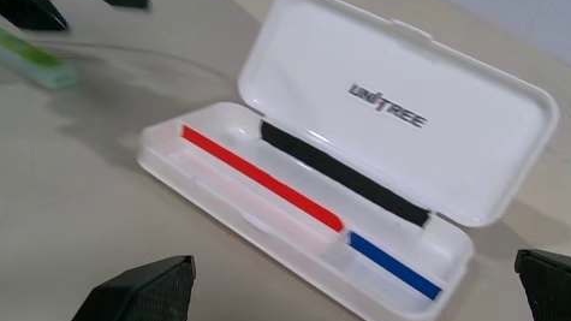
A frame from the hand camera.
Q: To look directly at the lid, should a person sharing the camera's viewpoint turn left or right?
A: Right
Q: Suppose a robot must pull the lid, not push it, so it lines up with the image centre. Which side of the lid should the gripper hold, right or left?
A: Left
